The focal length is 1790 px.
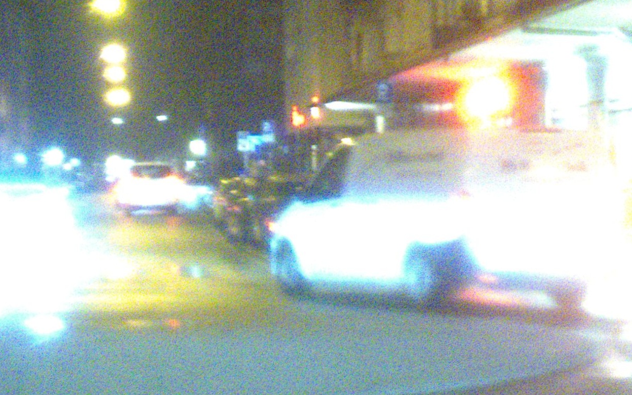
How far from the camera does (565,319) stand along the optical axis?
17111 mm

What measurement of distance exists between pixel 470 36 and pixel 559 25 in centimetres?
1047

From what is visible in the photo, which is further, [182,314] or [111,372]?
[182,314]

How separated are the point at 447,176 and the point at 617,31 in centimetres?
1029

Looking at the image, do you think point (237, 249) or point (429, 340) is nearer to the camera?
point (429, 340)

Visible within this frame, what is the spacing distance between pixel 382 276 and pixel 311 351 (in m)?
5.88

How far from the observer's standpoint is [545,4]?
2972 cm

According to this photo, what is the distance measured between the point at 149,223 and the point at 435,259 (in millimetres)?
49539

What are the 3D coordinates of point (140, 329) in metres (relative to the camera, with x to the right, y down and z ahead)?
(-1.40, 1.05, 14.27)

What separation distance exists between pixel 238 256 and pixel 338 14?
38763 millimetres

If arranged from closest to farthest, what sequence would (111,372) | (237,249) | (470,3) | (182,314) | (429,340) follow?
(111,372) < (429,340) < (182,314) < (237,249) < (470,3)

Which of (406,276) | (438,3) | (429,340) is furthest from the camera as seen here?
(438,3)

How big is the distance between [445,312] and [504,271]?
28.6 inches

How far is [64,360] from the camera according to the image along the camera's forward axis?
1250cm

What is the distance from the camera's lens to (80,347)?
13034mm

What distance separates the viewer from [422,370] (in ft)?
39.2

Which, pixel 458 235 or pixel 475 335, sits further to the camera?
pixel 458 235

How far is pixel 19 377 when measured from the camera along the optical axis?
38.2 feet

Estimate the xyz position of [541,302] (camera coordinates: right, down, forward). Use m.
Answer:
(2.15, 0.99, 17.15)

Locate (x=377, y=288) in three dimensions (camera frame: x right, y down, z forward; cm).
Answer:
(65, 96, 1911)

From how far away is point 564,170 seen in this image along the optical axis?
1713 centimetres

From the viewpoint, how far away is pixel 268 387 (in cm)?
1104

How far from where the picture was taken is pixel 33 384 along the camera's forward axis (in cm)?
1128
